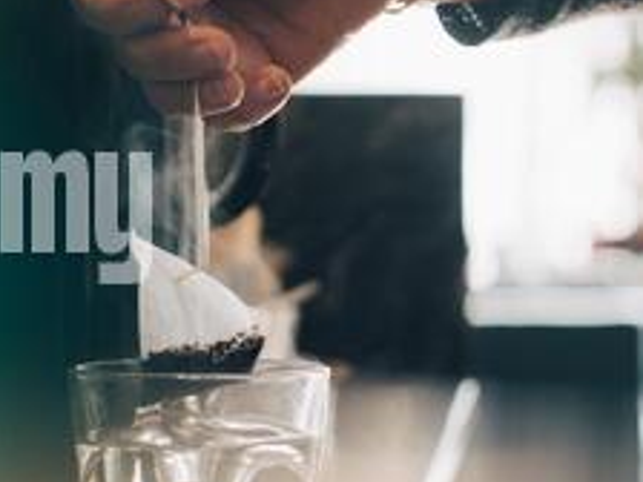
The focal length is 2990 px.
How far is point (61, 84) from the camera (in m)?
1.048
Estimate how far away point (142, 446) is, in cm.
97.8
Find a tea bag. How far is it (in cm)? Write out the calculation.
Location: (190, 317)
Edges: (133, 256), (248, 371)
Apparent span = √((248 − 133)² + (371 − 256)²) = 163 px
Physical span ≈ 5.4 cm
Depth = focal length × physical span / apparent span = 2990 × 5.4 / 163 = 99.1 cm
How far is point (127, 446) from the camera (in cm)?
98.0
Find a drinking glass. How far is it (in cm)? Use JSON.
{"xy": [199, 466], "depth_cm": 98.0}
